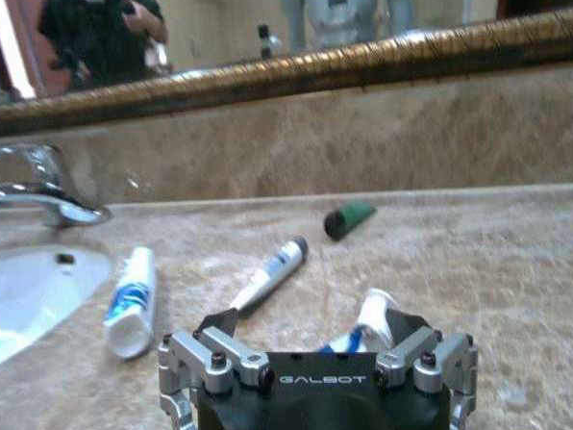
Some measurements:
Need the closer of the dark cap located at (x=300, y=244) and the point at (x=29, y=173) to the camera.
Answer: dark cap located at (x=300, y=244)
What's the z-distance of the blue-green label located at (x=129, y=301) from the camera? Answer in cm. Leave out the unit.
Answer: 28.2
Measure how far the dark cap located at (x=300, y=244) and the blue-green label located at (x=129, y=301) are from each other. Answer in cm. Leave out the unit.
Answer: 17.9
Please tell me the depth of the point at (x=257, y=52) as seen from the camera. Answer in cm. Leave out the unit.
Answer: 261.4
